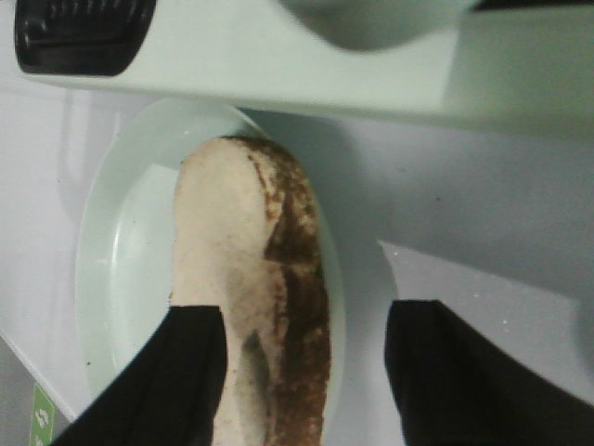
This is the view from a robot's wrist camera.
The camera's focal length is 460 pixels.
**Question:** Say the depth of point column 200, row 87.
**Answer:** 0.137 meters

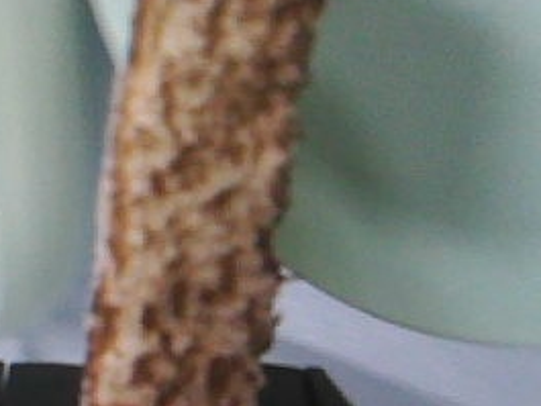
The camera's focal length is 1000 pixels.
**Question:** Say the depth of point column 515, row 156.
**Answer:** 0.191 meters

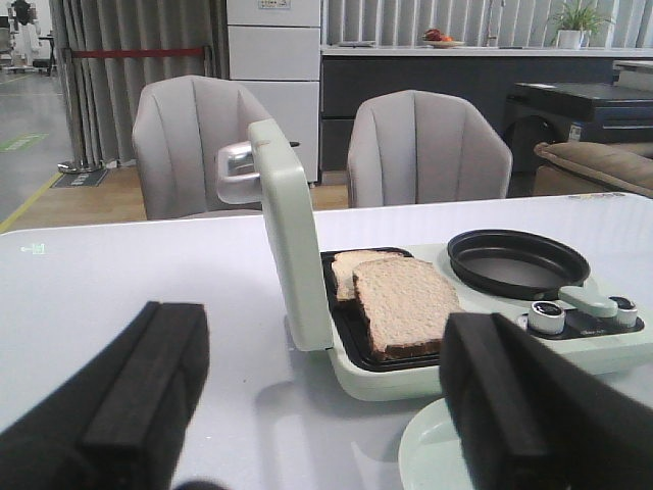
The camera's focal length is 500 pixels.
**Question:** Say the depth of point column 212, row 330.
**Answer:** 0.596 meters

